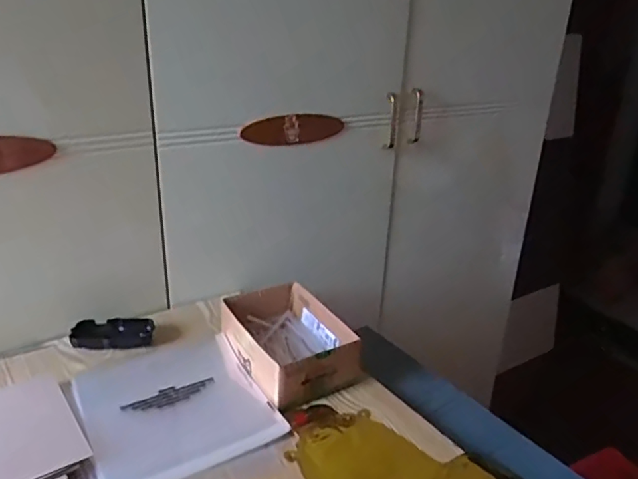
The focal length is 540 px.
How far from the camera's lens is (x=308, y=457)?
1.960ft

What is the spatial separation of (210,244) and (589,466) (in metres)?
0.831

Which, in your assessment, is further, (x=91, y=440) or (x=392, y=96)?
(x=392, y=96)

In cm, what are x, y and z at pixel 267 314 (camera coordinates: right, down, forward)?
(-7.6, 11.0, 78.7)

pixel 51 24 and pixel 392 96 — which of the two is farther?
pixel 392 96

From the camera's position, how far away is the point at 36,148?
0.705 metres

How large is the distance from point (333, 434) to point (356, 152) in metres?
0.555

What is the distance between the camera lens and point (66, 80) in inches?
27.55

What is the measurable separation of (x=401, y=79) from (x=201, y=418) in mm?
689

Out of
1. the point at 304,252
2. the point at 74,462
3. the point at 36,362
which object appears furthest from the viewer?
the point at 304,252

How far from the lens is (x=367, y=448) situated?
2.006 feet

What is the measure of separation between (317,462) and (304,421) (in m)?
0.064

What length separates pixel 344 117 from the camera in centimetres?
96.7

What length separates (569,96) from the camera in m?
2.385

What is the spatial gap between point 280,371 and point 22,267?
1.277 ft

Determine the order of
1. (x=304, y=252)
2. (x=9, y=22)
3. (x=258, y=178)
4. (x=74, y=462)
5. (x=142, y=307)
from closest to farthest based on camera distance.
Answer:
(x=74, y=462) → (x=9, y=22) → (x=142, y=307) → (x=258, y=178) → (x=304, y=252)

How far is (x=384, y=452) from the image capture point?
607mm

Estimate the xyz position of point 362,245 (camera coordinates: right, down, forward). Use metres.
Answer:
(0.091, 0.012, 1.112)

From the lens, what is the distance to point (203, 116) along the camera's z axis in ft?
2.697

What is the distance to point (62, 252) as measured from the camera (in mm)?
763

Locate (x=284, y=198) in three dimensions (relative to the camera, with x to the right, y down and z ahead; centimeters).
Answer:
(-6.5, -7.7, 100.6)

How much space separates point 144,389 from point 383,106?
2.093ft

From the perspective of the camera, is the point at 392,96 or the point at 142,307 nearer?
the point at 142,307
